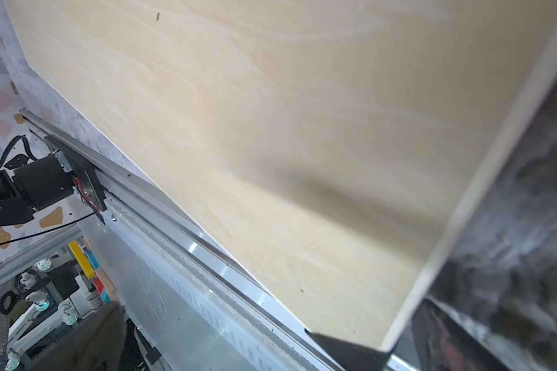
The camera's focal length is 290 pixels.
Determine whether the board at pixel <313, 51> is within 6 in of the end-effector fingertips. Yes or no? yes
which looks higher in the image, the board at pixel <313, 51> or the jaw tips the board at pixel <313, 51>
